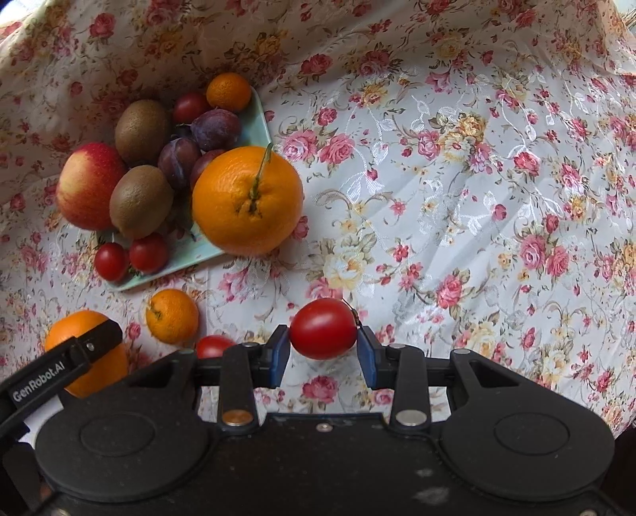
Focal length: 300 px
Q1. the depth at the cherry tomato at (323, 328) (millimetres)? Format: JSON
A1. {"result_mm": 129}

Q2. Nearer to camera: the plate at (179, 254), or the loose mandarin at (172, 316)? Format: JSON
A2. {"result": "loose mandarin"}

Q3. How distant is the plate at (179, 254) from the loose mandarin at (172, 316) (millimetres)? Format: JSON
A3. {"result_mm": 55}

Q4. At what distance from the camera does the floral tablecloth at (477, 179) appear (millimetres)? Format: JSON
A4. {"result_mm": 206}

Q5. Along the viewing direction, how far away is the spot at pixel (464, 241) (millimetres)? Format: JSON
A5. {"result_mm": 202}

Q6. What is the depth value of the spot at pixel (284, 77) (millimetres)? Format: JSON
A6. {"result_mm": 208}

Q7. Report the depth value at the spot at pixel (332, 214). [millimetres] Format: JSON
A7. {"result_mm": 212}

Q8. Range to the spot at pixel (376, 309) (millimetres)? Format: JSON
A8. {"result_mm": 201}

